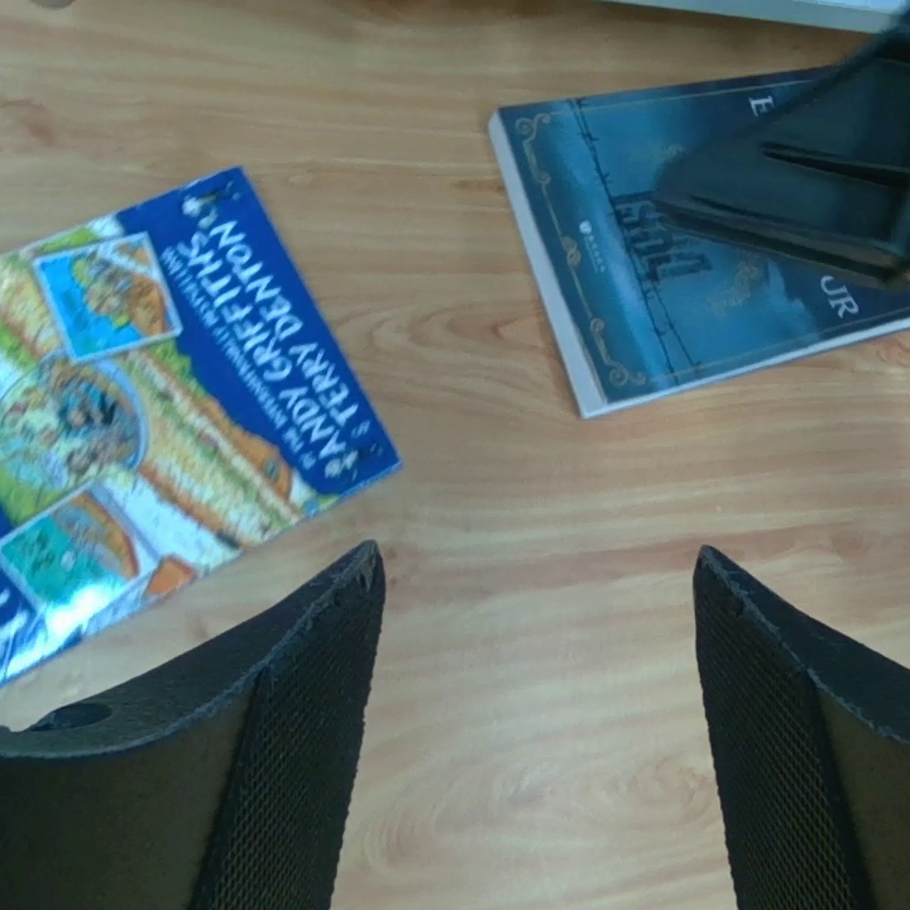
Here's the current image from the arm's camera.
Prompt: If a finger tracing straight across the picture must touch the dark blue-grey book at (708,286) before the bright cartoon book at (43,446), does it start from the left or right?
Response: right

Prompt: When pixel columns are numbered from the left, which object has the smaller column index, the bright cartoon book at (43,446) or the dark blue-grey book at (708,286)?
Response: the bright cartoon book

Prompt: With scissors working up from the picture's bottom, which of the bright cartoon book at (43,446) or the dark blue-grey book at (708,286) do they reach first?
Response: the bright cartoon book

